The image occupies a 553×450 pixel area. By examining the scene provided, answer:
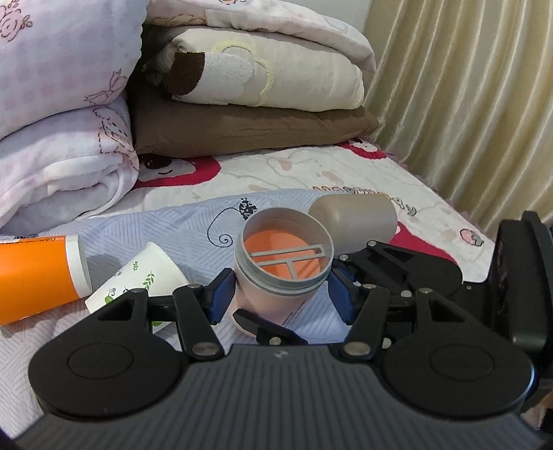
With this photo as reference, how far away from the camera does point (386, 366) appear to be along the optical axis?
0.05 m

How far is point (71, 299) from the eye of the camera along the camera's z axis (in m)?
0.16

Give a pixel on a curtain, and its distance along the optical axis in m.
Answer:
(467, 104), 0.687 m

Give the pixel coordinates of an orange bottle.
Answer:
(35, 273)

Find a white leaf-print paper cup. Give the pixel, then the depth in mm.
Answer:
(138, 280), 167 mm

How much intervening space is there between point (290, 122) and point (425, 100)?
71.9 centimetres

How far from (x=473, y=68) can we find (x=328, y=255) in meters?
1.00

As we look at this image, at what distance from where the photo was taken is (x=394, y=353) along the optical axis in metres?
0.06

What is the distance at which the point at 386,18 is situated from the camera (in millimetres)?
855

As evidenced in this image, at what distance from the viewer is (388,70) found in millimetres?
960

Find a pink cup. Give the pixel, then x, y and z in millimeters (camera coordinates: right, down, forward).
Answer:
(277,294), at (-1, 42, 132)

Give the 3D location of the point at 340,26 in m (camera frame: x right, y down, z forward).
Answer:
(0.144, -0.449, 0.482)

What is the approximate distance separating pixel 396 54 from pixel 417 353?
1228 mm

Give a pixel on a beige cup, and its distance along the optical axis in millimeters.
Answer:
(356, 218), 294 millimeters

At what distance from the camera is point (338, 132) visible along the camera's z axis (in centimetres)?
63.6

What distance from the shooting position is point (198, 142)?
432 millimetres

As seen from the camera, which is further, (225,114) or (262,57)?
(225,114)

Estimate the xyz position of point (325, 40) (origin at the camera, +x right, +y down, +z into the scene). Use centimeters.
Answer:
(10.3, -39.7, 48.4)

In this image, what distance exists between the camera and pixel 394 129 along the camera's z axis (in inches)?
40.80

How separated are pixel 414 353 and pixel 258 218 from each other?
0.381 feet

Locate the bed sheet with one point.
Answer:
(194, 222)

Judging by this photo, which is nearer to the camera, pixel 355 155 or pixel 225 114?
pixel 225 114

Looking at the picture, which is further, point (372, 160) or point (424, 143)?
point (424, 143)
